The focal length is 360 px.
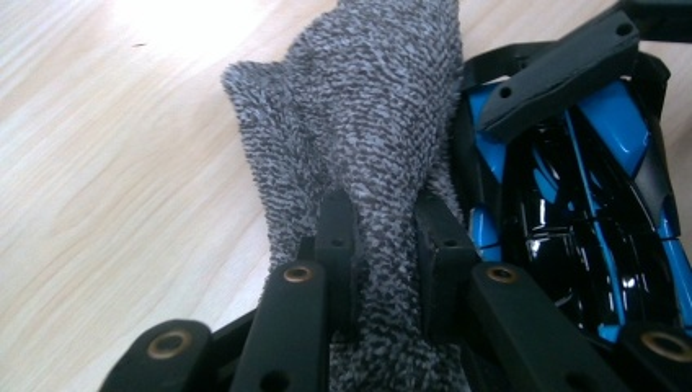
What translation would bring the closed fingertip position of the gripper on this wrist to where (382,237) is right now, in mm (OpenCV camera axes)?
(-2, 1, -38)

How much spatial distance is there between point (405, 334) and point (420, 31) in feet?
0.231

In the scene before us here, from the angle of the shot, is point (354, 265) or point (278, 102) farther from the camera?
point (278, 102)

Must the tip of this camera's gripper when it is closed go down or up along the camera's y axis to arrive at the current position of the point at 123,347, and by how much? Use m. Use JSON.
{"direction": "down", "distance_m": 0.045}

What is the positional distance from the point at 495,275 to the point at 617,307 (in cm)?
4.9

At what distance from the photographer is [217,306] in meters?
0.126

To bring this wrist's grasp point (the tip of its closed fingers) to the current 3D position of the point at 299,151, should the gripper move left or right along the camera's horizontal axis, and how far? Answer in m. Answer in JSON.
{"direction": "left", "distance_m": 0.022}

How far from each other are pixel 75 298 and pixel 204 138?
0.075m

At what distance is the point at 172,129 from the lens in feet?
0.484

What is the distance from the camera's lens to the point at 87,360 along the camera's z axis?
0.121 m

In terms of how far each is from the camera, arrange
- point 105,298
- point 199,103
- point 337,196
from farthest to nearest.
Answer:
1. point 199,103
2. point 105,298
3. point 337,196

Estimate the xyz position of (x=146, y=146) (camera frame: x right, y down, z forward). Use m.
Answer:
(-0.083, -0.021, 0.146)

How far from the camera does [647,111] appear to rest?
109 millimetres

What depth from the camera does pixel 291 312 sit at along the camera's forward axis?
0.056 meters

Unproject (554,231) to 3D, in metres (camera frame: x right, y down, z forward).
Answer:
(0.059, 0.010, 0.100)

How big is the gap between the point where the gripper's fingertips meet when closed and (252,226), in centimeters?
5.0

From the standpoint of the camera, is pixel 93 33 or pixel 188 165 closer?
pixel 188 165

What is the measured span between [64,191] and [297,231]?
110mm

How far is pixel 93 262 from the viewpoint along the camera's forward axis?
0.131 meters

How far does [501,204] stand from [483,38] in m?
0.091

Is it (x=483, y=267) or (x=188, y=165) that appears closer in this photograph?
(x=483, y=267)

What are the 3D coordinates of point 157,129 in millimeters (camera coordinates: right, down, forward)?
(-79, -28, 148)

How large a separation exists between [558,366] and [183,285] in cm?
12.0

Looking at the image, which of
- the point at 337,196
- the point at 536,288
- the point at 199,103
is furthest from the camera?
the point at 199,103

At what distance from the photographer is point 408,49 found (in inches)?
3.34

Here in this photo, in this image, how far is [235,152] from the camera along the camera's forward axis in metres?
0.144

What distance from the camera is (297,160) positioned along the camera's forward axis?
95 mm
